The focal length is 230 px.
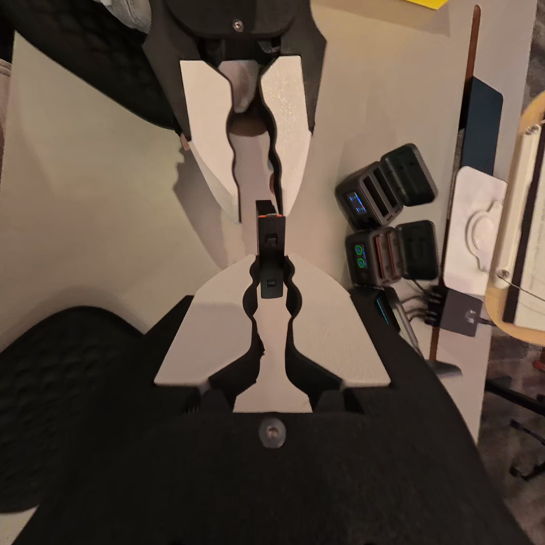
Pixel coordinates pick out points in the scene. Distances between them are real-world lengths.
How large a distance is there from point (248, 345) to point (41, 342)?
24.0 centimetres

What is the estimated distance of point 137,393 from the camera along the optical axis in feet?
0.20

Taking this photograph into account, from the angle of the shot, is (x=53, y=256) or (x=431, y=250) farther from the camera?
(x=431, y=250)

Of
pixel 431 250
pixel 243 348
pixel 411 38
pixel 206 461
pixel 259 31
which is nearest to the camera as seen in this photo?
pixel 206 461

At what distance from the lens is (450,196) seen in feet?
1.33

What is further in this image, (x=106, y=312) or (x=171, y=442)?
(x=106, y=312)

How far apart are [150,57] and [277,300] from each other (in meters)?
0.24

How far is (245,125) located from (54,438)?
328 mm

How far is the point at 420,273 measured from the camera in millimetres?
295

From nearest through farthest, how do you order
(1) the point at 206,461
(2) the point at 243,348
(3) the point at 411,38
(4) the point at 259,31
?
(1) the point at 206,461
(2) the point at 243,348
(4) the point at 259,31
(3) the point at 411,38

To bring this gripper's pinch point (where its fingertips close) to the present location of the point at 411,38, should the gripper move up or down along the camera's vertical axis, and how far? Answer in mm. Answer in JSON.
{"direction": "up", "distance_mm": 352}

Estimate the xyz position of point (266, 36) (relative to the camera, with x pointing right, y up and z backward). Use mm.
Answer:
(-3, 134, -130)

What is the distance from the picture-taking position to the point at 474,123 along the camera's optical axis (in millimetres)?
414

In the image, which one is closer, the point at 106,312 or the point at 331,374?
the point at 331,374

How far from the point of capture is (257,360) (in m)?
0.07

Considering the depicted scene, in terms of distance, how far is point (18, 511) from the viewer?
0.20 metres

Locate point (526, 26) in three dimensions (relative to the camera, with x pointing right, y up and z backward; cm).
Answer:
(49.8, 48.3, -44.9)

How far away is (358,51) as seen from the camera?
321 mm

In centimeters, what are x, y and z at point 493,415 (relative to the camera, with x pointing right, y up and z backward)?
(162.1, -104.7, -167.5)

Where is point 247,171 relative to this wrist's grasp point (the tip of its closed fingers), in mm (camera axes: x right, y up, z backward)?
(-31, 114, -134)

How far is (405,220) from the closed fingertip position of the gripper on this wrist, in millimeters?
321

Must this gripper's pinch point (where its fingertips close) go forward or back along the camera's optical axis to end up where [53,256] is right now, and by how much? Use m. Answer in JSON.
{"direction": "forward", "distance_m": 0.074}

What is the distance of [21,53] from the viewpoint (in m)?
0.20

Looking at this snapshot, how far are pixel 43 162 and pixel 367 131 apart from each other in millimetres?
386

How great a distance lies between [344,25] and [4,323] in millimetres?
523

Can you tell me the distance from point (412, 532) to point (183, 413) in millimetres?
50

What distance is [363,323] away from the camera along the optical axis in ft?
0.27
